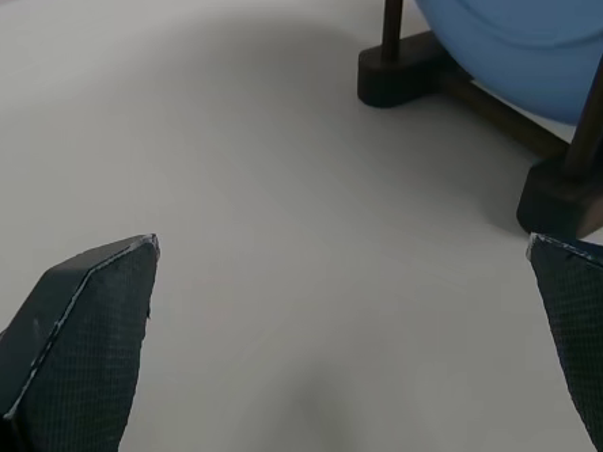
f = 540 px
In terms of distance to the camera, between point (83,319) and the blue plate near (564,2) the larger belongs to the blue plate near (564,2).
The distance between the lens and point (394,50) is 236 millimetres.
In this image, the depth of point (413,99) is roughly 253 millimetres.
Compared with point (575,306), point (558,67) is farther from the lens by 86 millimetres.
